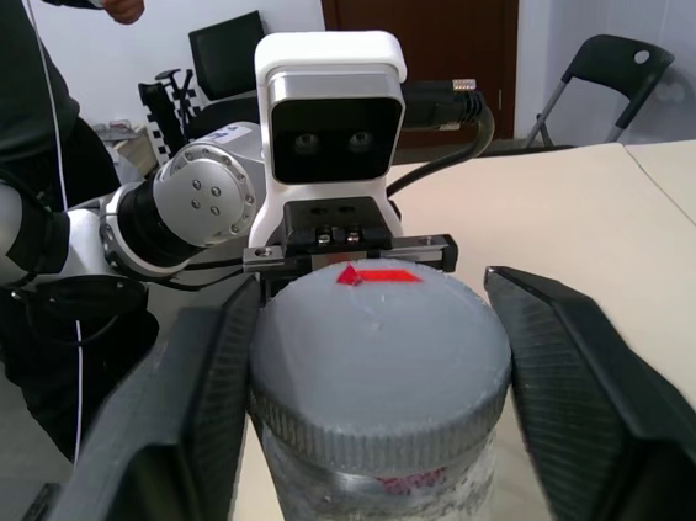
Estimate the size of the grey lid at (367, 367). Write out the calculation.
Real size ≈ 4.3 cm
Endpoints: (251, 367), (509, 367)
Apparent size = 509 - 251 = 258 px
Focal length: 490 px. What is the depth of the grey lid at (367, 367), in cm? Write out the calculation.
Distance = focal length * real size / apparent size = 490 * 4.3 / 258 = 8.2 cm
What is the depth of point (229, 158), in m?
0.249
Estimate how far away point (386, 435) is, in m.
0.070
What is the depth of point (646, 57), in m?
1.046
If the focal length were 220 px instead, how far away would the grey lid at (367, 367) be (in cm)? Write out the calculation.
Distance = focal length * real size / apparent size = 220 * 4.3 / 258 = 3.7 cm
